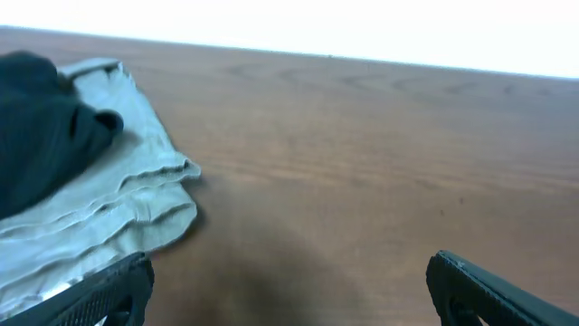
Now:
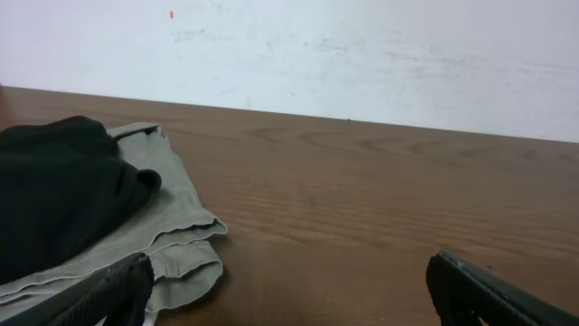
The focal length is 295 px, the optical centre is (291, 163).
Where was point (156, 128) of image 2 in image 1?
[117, 64]
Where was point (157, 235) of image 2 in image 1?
[125, 179]
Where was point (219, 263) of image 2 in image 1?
[192, 205]
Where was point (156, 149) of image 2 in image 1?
[118, 89]
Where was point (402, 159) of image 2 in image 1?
[383, 96]
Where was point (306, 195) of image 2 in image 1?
[284, 134]
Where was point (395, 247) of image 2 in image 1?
[373, 184]
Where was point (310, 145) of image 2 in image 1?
[289, 82]
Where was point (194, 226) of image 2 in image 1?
[164, 169]
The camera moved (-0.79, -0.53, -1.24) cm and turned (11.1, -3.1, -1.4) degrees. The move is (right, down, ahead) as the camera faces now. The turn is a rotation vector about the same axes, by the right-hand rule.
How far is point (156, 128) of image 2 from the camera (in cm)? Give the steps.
In image 1: (117, 64)
Lens distortion: small
Corrected for the turn = (117, 64) rotated by (-11.1, 3.1, 1.4) degrees = (147, 123)
Parallax in x = 147 − 156 = -9 px, too small to triangulate
Depth ≈ 39.1 cm
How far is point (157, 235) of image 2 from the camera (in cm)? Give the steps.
In image 1: (125, 179)
Lens distortion: small
Corrected for the turn = (125, 179) rotated by (-11.1, 3.1, 1.4) degrees = (140, 232)
Parallax in x = 140 − 157 = -17 px
Pixels from centre = 140 − 291 = -151 px
Depth = (focal length × move right − pixels from centre × move ahead) / parallax = (295 × (-0.79) − (-151) × (-1.24)) / (-17) = (-233.05 − 187.24) / (-17) = -420.29 / (-17) = 24.7 cm
